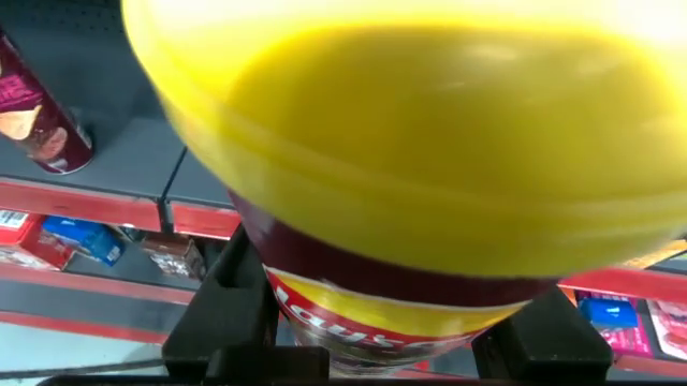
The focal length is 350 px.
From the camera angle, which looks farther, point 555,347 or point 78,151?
point 78,151

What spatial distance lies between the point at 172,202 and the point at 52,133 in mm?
150

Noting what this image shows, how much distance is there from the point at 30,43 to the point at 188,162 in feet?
1.282

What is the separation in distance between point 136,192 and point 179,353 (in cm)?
40.8

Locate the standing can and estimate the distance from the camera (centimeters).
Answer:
(39, 107), 37.6 centimeters

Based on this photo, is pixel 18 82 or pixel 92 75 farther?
pixel 92 75

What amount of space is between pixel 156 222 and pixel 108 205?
57 millimetres

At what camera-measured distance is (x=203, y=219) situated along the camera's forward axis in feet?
1.359

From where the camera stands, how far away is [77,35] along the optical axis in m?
0.563

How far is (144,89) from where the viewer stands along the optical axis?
502mm

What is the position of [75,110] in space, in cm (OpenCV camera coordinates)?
(-36.4, -11.3, 48.7)

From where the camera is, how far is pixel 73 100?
498 mm

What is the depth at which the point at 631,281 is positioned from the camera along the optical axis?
405 millimetres

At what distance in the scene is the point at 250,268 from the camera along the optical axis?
0.090 m

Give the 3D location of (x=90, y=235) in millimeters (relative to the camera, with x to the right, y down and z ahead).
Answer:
(-452, 78, 642)

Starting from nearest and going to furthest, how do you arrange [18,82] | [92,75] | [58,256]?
[18,82]
[92,75]
[58,256]

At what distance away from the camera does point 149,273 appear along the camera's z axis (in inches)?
31.47

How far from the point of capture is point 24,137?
0.380m
